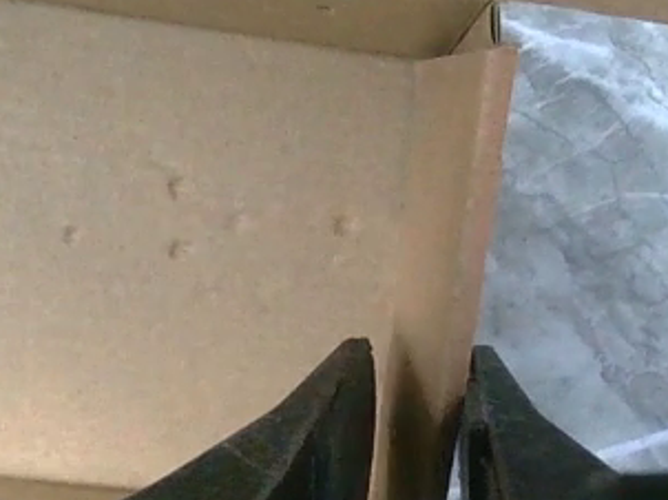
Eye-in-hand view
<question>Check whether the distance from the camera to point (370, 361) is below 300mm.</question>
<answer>yes</answer>
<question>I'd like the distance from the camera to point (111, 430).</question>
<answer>~17.3cm</answer>
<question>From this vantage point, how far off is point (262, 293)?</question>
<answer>~16.6cm</answer>
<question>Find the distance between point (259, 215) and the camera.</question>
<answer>~16.4cm</answer>
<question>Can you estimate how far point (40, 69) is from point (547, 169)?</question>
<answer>~9.3cm</answer>
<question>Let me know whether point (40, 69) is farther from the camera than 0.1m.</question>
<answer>yes</answer>
